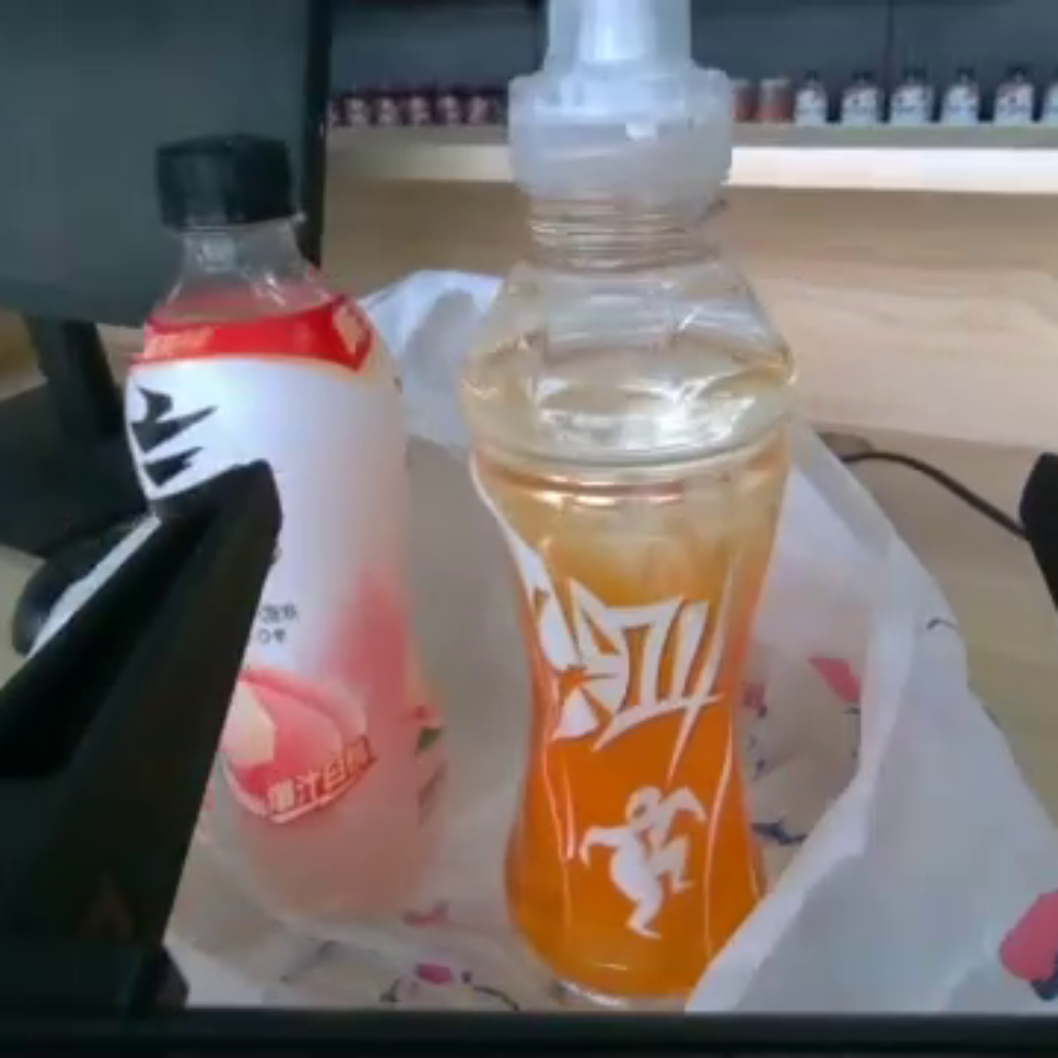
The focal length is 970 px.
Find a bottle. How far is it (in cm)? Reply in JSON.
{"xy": [260, 377], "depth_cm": 20.4}
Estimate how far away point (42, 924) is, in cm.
6.6
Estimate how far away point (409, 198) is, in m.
0.600
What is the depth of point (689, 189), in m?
0.155
